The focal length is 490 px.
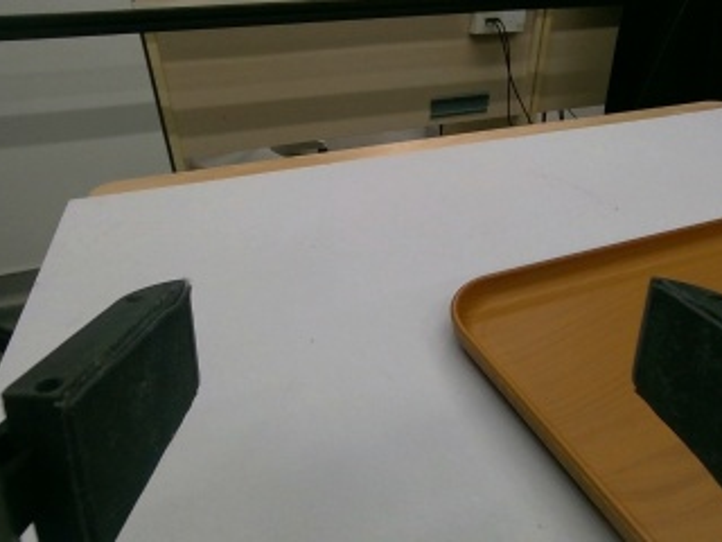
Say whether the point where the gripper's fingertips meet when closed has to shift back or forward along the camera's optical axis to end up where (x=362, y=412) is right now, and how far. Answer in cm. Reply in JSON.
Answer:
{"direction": "forward", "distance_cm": 7.3}

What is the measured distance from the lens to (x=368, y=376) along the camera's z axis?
0.665ft

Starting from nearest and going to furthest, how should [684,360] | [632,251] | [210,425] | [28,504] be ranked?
1. [28,504]
2. [684,360]
3. [210,425]
4. [632,251]

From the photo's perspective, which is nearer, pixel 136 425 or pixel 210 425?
pixel 136 425

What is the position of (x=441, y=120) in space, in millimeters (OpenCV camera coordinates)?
(254, -476, 1552)

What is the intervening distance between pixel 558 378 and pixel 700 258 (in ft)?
0.468

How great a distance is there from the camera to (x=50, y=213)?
4.126 ft

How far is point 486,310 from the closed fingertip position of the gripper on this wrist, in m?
0.130

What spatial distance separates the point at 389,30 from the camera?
53.19 inches

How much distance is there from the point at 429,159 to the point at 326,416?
11.65 inches

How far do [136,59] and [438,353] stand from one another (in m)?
1.241

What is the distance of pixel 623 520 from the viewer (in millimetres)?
135

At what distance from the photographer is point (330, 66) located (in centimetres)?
135.3

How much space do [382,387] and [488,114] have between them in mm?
1549

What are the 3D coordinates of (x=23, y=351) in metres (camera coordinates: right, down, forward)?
(-0.153, 0.036, 0.221)

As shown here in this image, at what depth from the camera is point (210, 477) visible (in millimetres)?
164

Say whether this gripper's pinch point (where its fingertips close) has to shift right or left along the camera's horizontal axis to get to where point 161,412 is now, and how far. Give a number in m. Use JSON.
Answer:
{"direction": "left", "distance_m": 0.042}

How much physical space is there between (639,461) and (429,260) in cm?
14.8

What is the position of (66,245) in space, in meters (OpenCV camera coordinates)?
(-0.188, -0.017, 0.311)

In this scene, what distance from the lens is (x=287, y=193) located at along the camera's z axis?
0.375 meters

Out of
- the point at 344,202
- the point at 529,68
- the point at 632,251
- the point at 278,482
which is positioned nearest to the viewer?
the point at 278,482

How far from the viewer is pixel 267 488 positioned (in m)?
0.160

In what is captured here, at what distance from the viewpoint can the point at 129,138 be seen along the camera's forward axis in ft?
4.077

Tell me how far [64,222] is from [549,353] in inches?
12.69

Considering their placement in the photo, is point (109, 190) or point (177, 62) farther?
point (177, 62)

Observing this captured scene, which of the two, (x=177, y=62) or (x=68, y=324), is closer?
(x=68, y=324)

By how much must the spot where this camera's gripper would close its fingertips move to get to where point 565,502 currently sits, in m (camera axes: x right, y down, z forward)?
(0.054, 0.065, 0.039)
